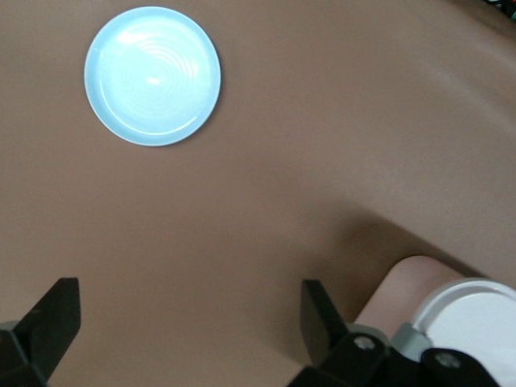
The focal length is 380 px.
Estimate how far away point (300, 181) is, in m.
0.54
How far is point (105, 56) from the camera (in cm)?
51.7
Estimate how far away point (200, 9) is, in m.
0.51
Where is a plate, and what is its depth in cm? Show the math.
Pixel: (152, 76)
Edge pixels: (152, 7), (152, 146)
Span in pixels = 146 - 7 = 139 px
Real span ≈ 18.9 cm
Depth = focal length · real span / span in pixels = 380 · 18.9 / 139 = 51.7 cm
